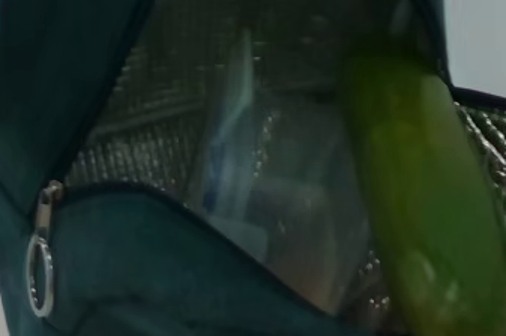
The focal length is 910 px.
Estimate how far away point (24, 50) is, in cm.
34.9
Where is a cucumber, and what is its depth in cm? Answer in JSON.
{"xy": [443, 246], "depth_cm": 28.4}
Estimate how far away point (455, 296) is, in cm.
26.8
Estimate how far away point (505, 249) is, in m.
0.281
